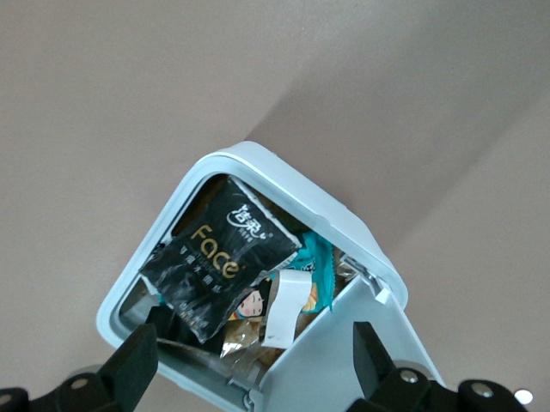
- Width of the black snack packet located at (x=235, y=242) please. Roughly is fine.
- The black snack packet located at (x=235, y=242): about 5 centimeters.
